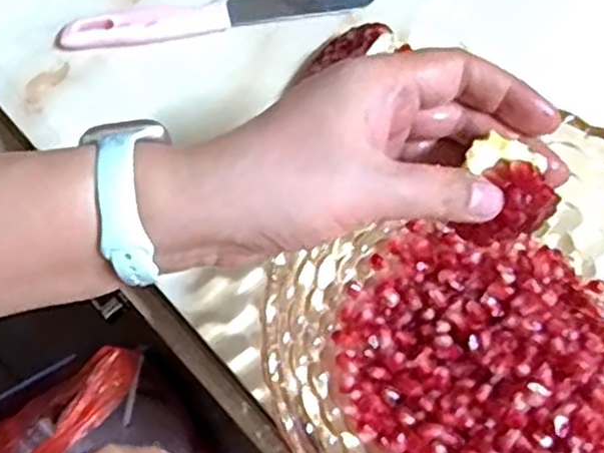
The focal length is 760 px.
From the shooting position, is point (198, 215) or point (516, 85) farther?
point (516, 85)

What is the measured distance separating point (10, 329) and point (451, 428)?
0.570m

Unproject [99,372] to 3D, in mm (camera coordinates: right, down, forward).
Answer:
(-136, 98, 499)

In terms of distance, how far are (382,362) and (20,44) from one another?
0.279 m

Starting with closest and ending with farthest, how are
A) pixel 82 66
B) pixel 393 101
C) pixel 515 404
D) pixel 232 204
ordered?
pixel 232 204
pixel 393 101
pixel 515 404
pixel 82 66

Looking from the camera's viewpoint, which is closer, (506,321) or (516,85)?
(516,85)

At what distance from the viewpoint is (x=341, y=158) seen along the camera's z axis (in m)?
0.290

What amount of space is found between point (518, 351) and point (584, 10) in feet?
0.780

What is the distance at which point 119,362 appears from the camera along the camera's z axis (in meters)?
0.509

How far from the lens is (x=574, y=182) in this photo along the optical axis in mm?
447

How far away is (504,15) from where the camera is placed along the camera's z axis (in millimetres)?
511

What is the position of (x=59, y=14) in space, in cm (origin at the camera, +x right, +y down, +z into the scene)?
(-14.8, -13.0, 44.7)

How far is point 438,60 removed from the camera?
0.321 m

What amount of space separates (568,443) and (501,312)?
0.230 ft

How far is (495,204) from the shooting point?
321mm

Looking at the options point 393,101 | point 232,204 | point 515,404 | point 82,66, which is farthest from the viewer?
point 82,66

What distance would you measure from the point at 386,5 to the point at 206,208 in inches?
10.43

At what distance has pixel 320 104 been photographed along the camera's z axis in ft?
0.967

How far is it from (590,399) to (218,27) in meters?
0.288

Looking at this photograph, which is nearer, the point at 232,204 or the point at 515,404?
the point at 232,204

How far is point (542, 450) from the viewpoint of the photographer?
412mm

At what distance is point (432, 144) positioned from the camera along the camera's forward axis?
35.6 cm

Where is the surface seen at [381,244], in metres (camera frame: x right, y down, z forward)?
(0.042, 0.010, 0.444)
